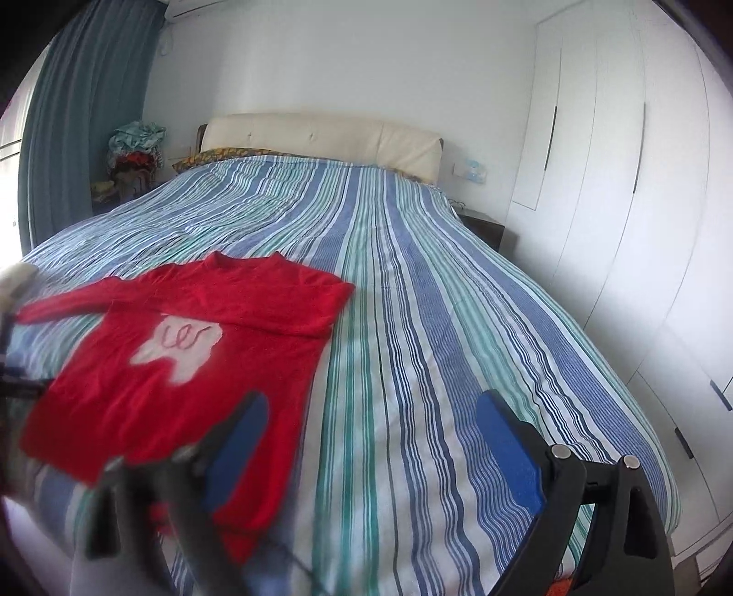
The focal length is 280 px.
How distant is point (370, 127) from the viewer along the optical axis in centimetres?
147.5

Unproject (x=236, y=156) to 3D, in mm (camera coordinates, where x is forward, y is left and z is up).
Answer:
(1414, 820, 970)

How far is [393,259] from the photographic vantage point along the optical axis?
0.636m

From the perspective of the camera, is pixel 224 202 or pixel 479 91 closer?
pixel 224 202

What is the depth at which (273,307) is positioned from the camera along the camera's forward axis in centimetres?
38.3

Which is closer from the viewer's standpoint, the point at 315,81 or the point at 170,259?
the point at 170,259

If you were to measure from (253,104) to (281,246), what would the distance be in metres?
1.690

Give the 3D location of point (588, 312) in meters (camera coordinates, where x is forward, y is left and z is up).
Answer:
(1.059, -1.050, 0.005)

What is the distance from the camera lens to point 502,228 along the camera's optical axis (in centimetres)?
162.7

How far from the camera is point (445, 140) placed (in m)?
1.664

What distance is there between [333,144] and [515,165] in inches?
53.50

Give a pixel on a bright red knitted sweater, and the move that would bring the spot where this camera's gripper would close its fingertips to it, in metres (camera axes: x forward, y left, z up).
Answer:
(193, 367), offset (0.140, 0.199, -0.024)

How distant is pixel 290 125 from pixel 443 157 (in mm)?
1064

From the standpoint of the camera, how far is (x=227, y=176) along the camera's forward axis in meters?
1.327

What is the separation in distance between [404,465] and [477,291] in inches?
15.78

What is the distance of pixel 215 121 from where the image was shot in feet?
4.660

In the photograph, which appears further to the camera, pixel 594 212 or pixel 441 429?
pixel 594 212

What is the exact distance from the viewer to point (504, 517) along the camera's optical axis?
0.168 m
